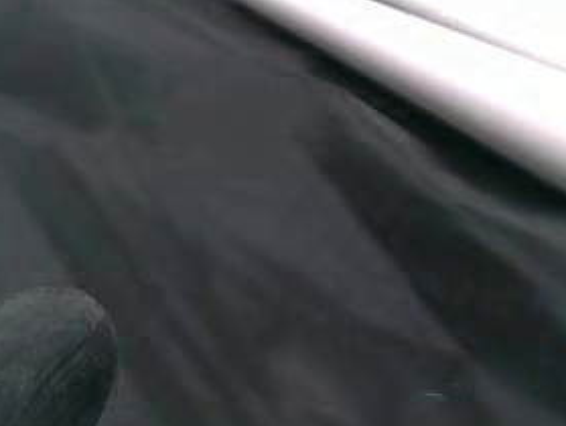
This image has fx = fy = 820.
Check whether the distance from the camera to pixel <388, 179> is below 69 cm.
yes
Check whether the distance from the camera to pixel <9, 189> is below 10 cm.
no
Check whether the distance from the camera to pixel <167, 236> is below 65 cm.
yes
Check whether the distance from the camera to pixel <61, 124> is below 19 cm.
no
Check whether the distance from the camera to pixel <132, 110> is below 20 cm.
no
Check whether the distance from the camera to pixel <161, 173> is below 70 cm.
yes
